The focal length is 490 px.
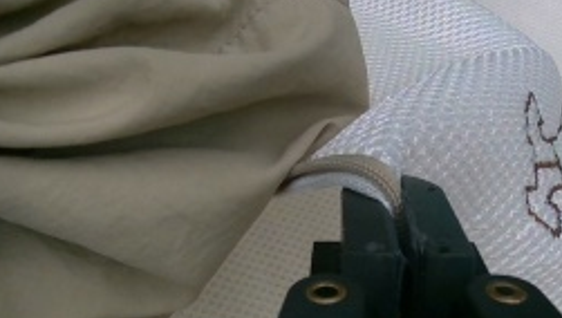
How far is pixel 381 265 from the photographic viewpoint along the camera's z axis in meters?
0.076

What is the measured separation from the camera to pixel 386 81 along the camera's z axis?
269 mm

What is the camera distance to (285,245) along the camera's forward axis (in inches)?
8.21

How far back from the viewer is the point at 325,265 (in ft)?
0.292

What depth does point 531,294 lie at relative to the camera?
0.214ft

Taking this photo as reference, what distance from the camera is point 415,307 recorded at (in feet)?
0.251

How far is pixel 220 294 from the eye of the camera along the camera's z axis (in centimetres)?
20.8

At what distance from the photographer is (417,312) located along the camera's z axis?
0.249 ft

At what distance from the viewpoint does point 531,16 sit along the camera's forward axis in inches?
12.55
